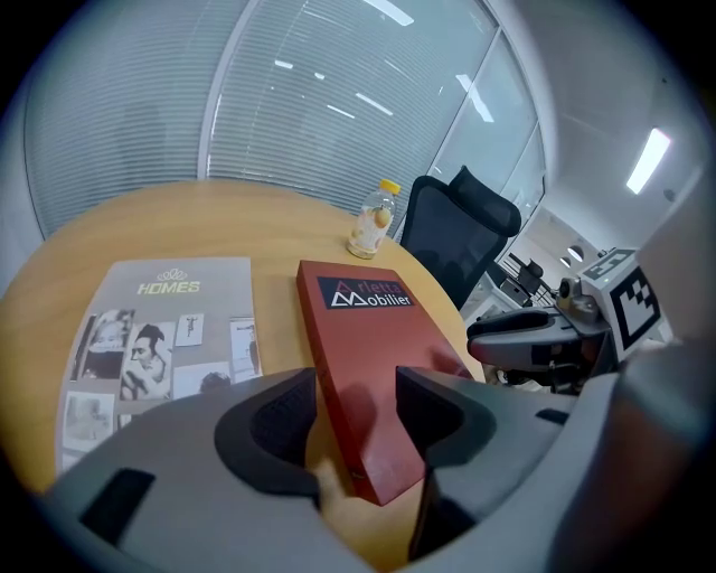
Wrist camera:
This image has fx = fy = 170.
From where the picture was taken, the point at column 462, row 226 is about 57 cm away.
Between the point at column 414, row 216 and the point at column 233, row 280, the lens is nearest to the point at column 233, row 280.
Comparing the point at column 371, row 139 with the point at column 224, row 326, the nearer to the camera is the point at column 224, row 326.
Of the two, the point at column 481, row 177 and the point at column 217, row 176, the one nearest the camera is the point at column 217, row 176.
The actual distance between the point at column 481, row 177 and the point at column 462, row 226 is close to 100 cm.
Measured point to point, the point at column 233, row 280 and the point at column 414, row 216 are 66 cm apart.
